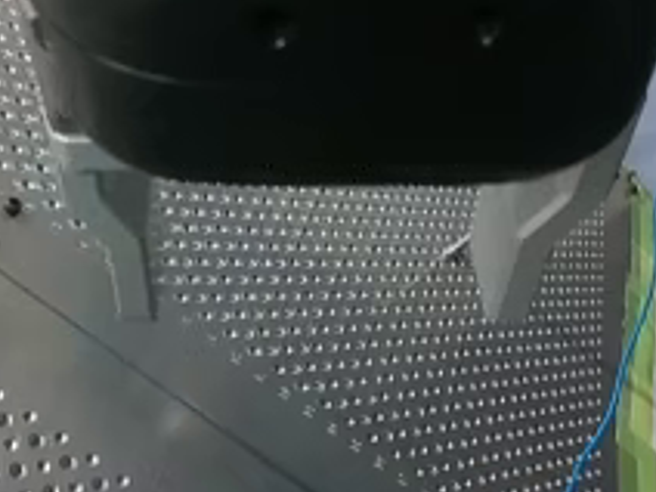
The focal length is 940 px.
Query: Range to the surface at 592,283?
Result: 958 mm from the camera.
Query: Depth to the surface at 181,202, please.
Result: Around 651 mm.
Query: From the camera's point of view, how much farther is the surface at 230,273 than the surface at 66,323?
Result: Estimated 112 mm.
